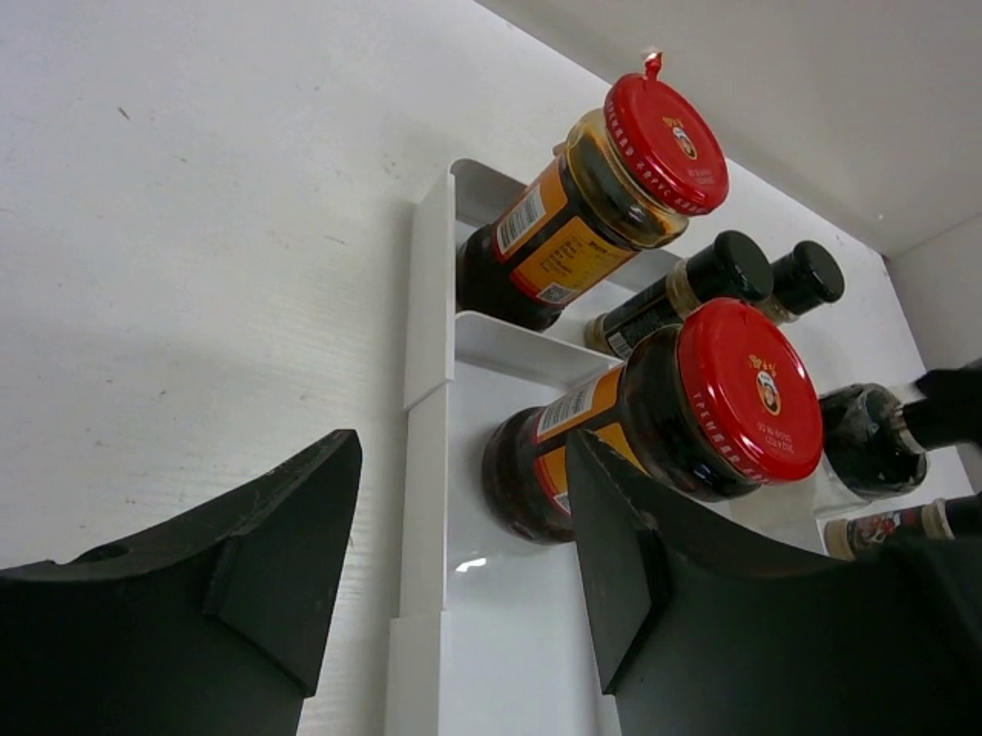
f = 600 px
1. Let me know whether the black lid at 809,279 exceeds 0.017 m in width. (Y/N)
Y
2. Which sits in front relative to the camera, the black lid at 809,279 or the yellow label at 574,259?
the yellow label
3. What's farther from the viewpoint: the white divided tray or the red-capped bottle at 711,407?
the white divided tray
